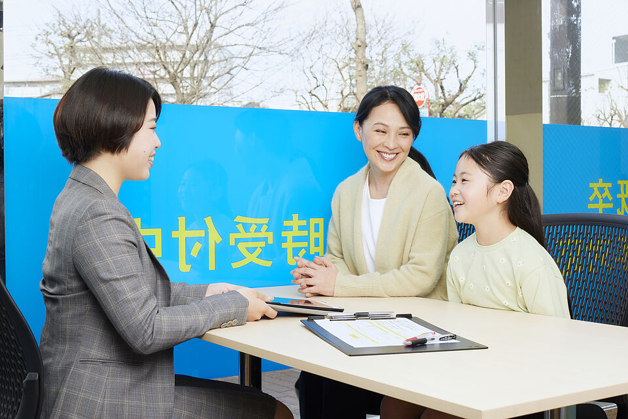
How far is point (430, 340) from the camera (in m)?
1.273
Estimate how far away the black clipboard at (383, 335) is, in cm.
126.0
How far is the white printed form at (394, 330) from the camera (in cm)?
142.2
